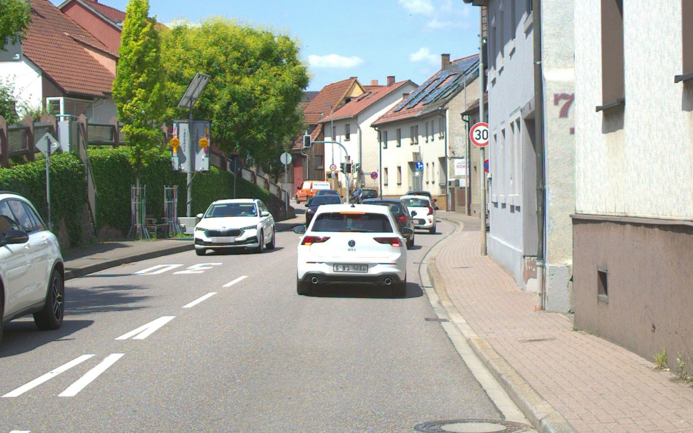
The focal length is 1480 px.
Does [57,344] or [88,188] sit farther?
[88,188]

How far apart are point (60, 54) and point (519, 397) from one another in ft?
184

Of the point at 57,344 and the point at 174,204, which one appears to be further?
the point at 174,204

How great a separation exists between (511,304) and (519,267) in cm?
600

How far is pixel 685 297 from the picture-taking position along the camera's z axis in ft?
37.3

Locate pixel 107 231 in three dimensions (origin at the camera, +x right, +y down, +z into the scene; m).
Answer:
(-6.82, 0.43, 42.18)

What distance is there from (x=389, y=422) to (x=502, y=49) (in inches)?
941

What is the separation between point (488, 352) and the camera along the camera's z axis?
14.8 meters

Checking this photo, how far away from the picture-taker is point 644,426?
942 centimetres

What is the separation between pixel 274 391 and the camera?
38.9 feet

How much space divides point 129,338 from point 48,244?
1.49 m

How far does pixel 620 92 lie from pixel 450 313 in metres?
6.69

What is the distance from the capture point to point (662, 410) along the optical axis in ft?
32.8

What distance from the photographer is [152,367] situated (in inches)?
530

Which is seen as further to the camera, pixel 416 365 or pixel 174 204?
pixel 174 204

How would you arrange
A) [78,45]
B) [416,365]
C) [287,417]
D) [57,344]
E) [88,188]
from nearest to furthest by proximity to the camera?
[287,417] < [416,365] < [57,344] < [88,188] < [78,45]

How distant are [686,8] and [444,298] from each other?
12140 millimetres

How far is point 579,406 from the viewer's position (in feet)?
34.6

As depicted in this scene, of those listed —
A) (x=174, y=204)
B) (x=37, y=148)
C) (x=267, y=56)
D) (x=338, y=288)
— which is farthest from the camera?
(x=267, y=56)

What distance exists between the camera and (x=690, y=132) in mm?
11348

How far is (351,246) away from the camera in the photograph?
2243 centimetres

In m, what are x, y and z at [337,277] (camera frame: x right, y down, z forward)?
(-0.13, 0.92, 22.38)

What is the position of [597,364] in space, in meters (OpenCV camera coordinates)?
(2.19, 1.29, 12.90)
